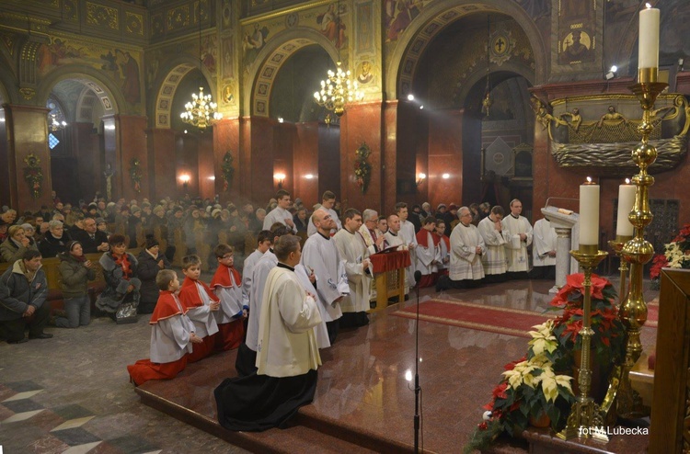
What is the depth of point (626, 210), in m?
3.520
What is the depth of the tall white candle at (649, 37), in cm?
290.2
